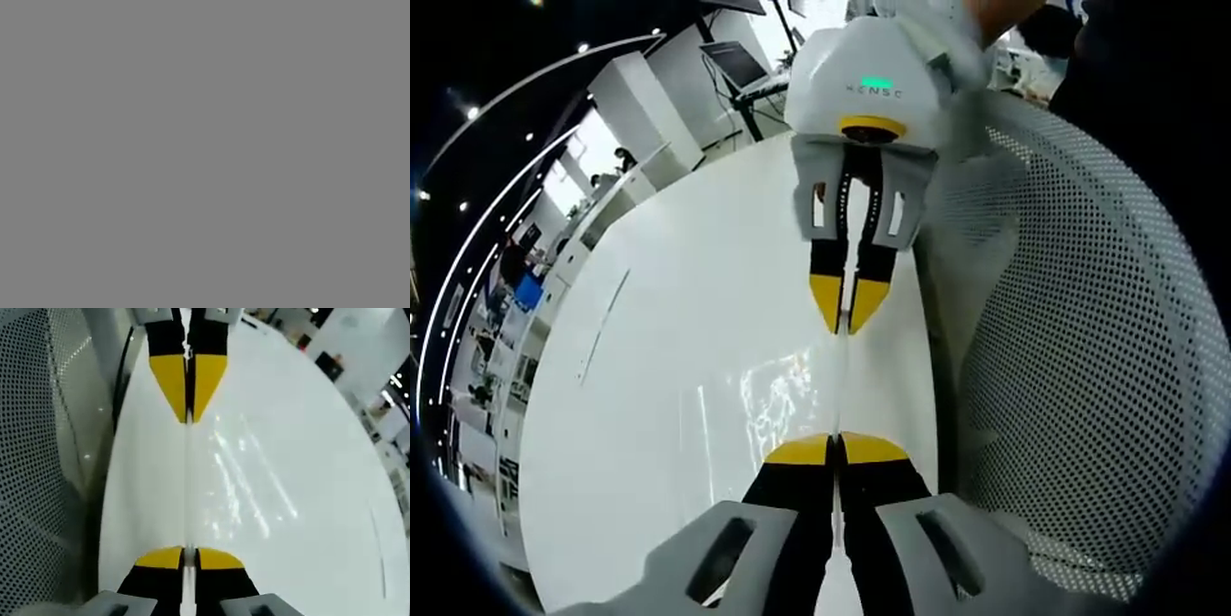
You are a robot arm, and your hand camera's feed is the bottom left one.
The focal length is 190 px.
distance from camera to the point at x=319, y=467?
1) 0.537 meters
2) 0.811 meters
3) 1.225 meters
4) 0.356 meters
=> 4
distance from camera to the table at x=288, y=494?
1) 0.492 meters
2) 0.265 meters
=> 2
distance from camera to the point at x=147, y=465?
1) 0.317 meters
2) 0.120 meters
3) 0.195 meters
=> 3
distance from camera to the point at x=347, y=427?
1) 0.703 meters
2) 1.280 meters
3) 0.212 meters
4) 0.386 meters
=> 1
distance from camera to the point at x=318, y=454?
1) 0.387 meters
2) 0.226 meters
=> 1
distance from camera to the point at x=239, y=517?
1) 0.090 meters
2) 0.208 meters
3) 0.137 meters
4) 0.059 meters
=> 2
